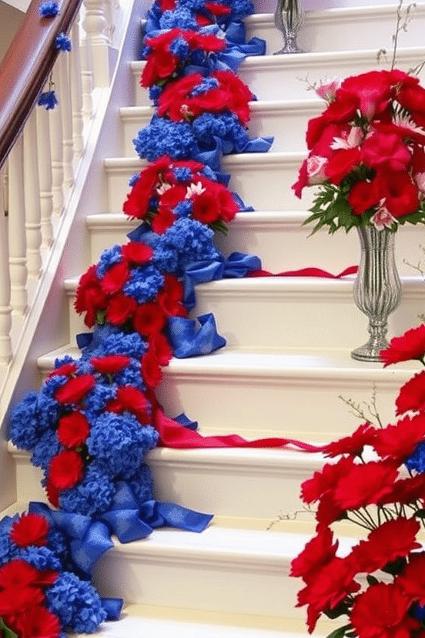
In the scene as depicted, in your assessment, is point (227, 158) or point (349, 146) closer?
point (349, 146)

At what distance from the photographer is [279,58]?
3.19 meters

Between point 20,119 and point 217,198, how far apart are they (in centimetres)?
59

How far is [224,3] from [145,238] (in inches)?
45.6

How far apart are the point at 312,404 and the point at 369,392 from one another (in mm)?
144

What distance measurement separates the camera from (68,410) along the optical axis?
7.19 ft

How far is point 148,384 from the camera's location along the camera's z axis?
2327mm

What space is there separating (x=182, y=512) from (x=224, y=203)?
0.90m

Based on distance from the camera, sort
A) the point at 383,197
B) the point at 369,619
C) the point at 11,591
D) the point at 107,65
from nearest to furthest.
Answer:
the point at 369,619 < the point at 11,591 < the point at 383,197 < the point at 107,65

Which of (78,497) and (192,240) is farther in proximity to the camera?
(192,240)

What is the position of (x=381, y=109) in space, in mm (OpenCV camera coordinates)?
(385, -477, 2230)

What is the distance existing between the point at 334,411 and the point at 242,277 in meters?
0.56

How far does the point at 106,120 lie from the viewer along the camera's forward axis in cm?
309

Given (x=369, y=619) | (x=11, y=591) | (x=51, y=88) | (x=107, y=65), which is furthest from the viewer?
(x=107, y=65)

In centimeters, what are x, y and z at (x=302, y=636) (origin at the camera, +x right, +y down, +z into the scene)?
(18, 62, 189)

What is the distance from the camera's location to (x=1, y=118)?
2226 mm

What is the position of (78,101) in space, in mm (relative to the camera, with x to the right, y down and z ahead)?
(-403, -655, 2972)

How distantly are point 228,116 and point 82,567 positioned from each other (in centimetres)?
146

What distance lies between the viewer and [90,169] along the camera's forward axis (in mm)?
2913

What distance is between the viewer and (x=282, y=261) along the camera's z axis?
275 cm

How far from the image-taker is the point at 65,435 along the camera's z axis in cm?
213

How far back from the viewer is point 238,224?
9.06 feet
